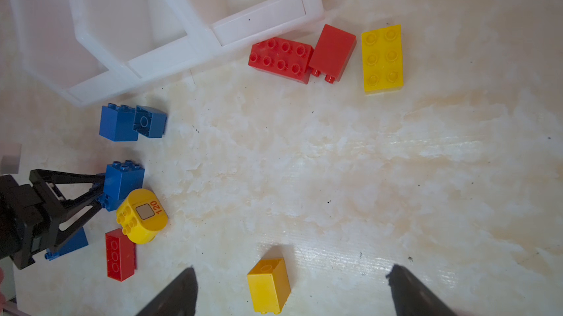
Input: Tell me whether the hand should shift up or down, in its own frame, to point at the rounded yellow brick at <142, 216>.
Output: Down.
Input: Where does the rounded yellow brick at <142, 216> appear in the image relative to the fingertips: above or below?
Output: Above.
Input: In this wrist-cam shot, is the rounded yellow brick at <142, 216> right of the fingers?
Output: No.
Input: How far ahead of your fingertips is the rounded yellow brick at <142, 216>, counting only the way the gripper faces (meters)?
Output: 0.16 m.
